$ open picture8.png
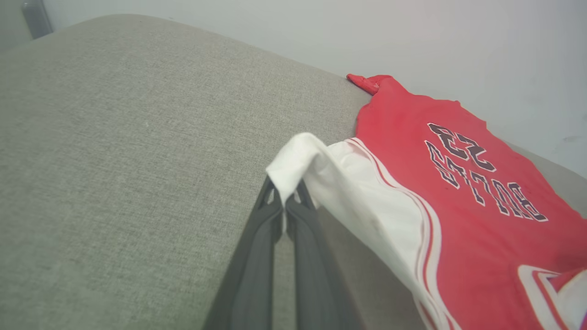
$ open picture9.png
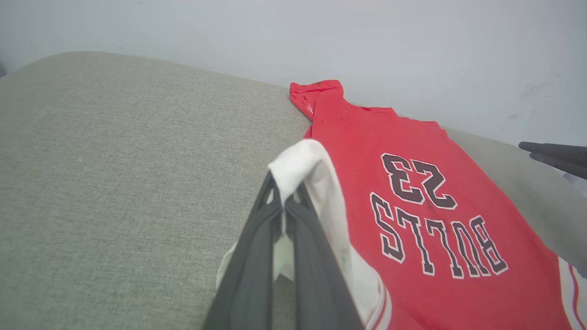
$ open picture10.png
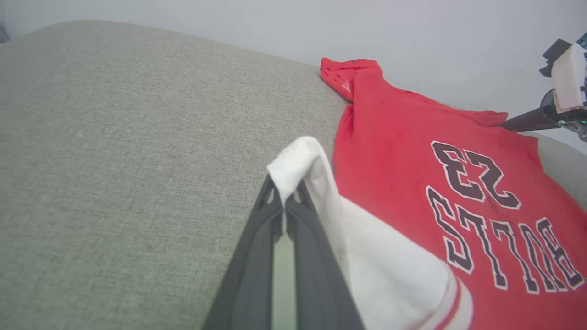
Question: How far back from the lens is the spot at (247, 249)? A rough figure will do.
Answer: 6 centimetres

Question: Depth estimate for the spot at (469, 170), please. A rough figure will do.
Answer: 24 centimetres

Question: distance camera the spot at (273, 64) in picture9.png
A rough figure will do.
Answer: 55 centimetres

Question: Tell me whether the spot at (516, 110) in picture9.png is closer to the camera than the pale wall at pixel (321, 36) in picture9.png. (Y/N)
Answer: N

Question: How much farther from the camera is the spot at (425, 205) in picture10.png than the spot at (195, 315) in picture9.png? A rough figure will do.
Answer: 5 centimetres

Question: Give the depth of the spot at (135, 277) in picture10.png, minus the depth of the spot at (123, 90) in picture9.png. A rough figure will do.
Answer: -17 centimetres

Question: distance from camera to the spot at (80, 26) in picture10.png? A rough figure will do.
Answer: 29 centimetres

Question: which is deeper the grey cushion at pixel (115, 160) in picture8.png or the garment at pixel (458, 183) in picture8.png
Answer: the garment

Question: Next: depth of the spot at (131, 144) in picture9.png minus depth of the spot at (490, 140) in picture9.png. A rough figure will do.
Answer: -28 centimetres

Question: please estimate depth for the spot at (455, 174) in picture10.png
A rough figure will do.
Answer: 23 centimetres

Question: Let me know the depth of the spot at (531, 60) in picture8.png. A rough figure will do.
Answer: 48 centimetres

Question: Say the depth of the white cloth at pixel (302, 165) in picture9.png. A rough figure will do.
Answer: 8 centimetres

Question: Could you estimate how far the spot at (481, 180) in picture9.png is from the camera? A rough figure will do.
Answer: 33 centimetres

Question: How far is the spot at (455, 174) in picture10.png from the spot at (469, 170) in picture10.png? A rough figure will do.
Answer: 3 centimetres

